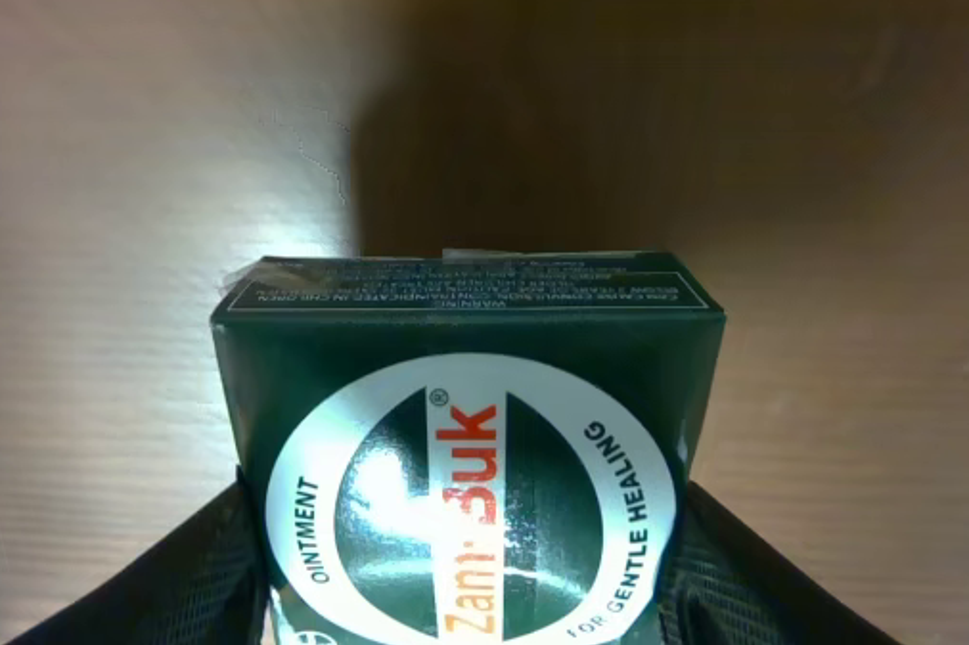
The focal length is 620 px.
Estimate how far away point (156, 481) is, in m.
0.148
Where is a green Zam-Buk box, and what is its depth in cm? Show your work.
Pixel: (466, 393)
Edge pixels: (238, 450), (692, 450)
Size in pixels = 692 - 238 = 454 px
Actual size ≈ 5.7 cm
Depth = focal length × actual size / size in pixels = 620 × 5.7 / 454 = 7.8 cm
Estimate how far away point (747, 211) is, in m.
0.120
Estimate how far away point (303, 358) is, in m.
0.072
